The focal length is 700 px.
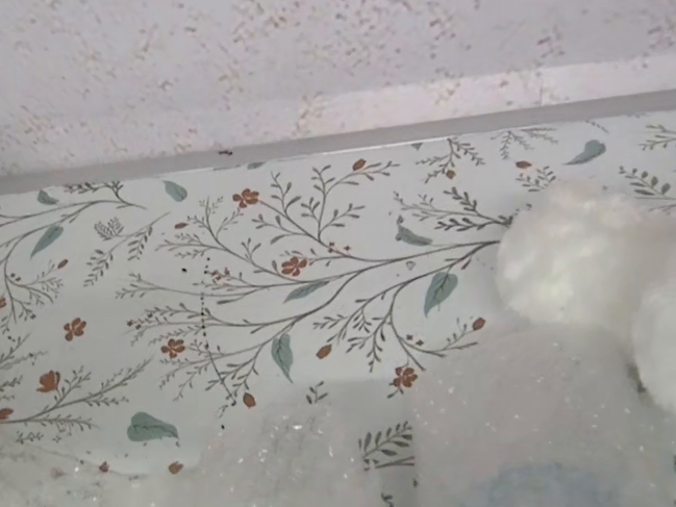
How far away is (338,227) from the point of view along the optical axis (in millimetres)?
472

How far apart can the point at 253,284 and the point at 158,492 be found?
0.144m

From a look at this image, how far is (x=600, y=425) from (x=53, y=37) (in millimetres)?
453

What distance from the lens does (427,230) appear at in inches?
18.10

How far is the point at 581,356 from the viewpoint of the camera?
12.24 inches

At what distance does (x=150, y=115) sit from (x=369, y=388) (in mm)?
306

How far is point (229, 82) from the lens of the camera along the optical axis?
1.828ft

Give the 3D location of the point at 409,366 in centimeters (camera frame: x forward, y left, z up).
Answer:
(38.9, -3.7, -6.0)

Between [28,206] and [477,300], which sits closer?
[477,300]

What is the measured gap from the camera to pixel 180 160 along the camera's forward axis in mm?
564

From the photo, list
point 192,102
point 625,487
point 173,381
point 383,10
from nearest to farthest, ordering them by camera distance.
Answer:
point 625,487 → point 173,381 → point 383,10 → point 192,102

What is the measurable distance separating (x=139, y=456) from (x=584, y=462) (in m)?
0.224

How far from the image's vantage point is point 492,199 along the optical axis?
472 millimetres

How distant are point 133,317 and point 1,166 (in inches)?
9.85

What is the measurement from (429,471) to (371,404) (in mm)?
74

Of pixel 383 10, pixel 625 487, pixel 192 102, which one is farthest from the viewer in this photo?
pixel 192 102

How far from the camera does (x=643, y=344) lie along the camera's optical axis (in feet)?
0.881

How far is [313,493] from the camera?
0.268 metres

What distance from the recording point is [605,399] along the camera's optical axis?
289mm

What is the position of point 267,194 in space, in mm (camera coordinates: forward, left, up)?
(502, 53, 36)

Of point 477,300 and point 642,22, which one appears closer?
point 477,300

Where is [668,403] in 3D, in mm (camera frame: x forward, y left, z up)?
(262, -113, -51)
